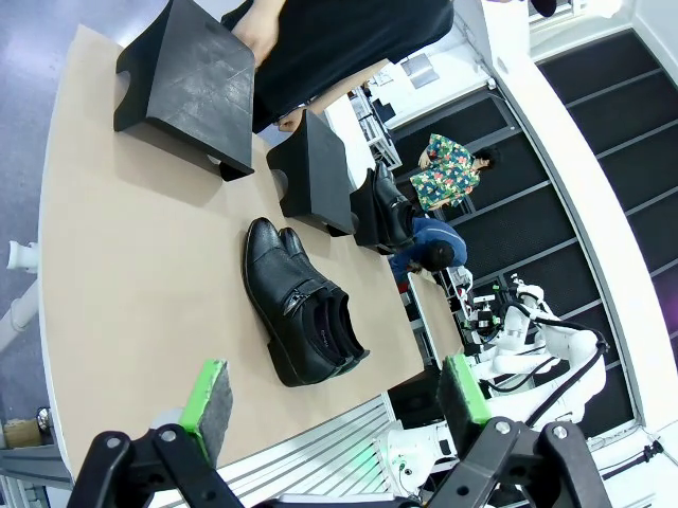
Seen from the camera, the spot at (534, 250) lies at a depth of 13.6 ft.
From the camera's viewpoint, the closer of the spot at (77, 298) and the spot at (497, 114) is the spot at (77, 298).
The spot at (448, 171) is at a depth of 10.7 ft.
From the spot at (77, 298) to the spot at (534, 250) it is 15.2 ft.
